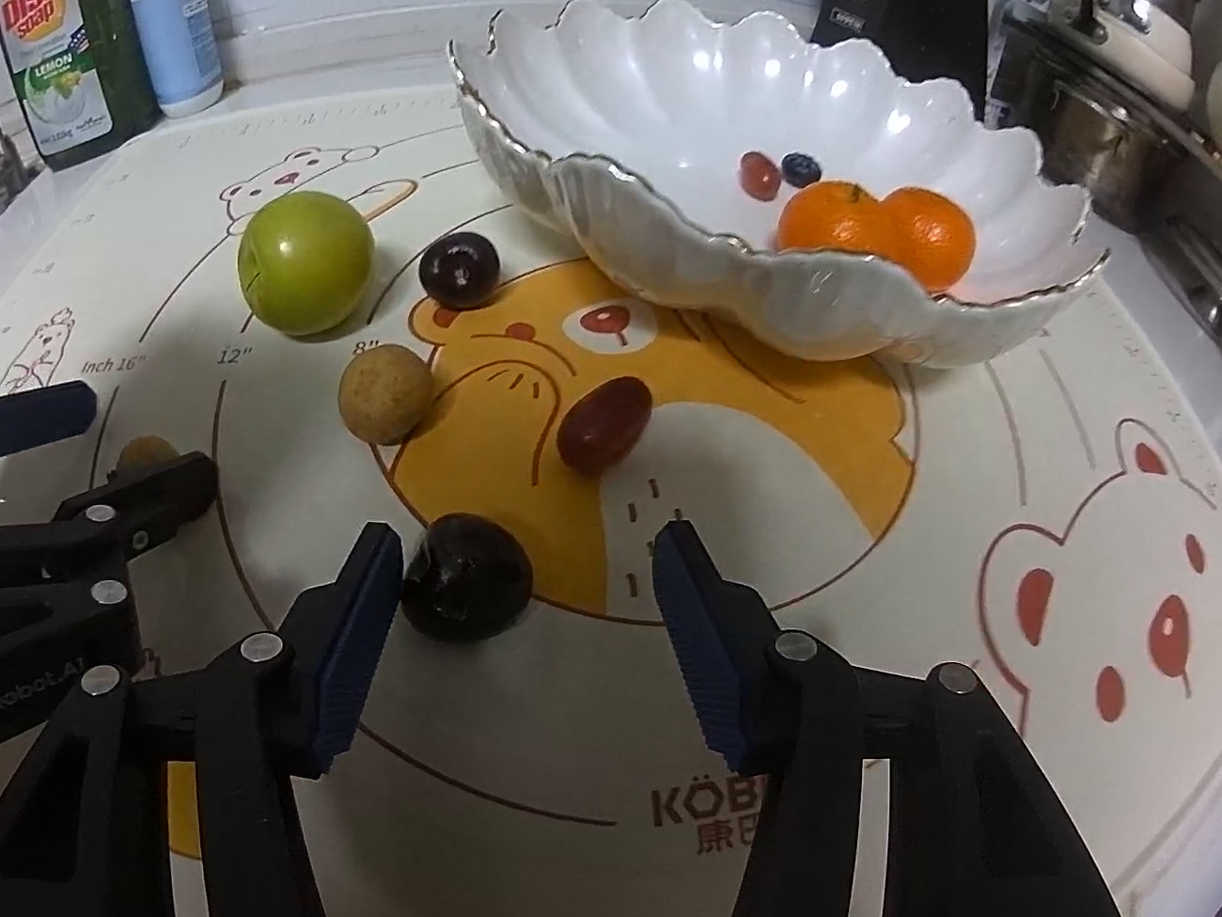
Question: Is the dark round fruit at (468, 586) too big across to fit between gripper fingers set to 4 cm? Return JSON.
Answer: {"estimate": false}

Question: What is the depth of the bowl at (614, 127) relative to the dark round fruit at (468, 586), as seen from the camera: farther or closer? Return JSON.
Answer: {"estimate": "farther"}

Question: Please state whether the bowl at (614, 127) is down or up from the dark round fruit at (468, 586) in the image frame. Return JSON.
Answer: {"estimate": "up"}

